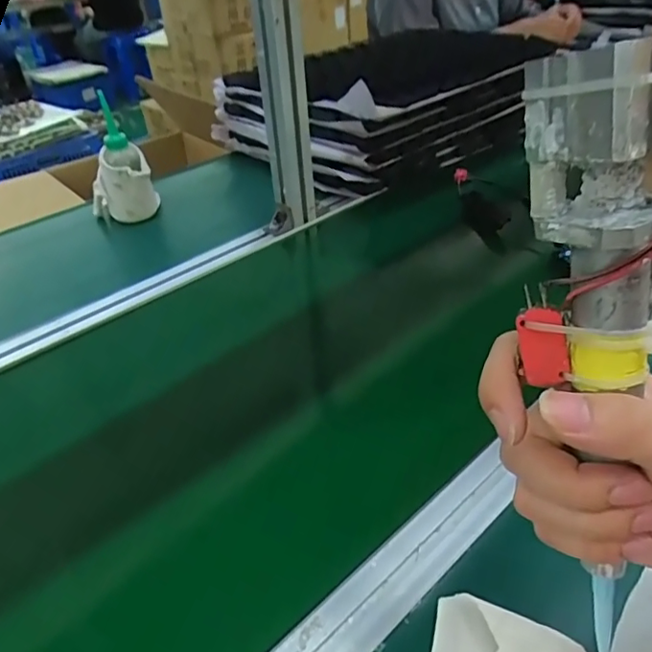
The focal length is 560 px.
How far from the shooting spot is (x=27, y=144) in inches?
85.09

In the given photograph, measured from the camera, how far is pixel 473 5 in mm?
1505

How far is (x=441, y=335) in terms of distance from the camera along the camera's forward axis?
866mm

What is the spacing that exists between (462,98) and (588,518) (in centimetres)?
71.3

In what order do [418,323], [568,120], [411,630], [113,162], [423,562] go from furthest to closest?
[418,323]
[113,162]
[423,562]
[411,630]
[568,120]

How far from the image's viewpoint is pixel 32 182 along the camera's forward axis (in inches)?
47.90

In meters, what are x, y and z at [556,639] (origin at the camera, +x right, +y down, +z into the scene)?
(0.128, 0.173, 0.308)

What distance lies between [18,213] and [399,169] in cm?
80.5

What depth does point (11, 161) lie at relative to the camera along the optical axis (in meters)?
2.067

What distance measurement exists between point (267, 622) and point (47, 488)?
1.097 ft

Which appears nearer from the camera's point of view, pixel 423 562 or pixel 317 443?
pixel 423 562

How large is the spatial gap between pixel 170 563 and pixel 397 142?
65.5 cm

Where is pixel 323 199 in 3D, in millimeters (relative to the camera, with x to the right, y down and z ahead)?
(-3, -183, 810)

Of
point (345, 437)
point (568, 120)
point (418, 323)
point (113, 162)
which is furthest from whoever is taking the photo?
point (418, 323)

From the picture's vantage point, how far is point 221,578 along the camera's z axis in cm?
73.7

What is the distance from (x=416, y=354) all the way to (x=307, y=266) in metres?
0.232

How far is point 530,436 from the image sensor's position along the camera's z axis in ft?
0.725

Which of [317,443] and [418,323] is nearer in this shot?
[317,443]

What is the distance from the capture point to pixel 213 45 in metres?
2.595

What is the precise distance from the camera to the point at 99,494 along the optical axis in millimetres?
732

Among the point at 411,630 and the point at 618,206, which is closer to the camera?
the point at 618,206

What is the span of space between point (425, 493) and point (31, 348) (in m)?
0.483

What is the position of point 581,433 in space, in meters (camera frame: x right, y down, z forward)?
(0.087, 0.037, 0.189)
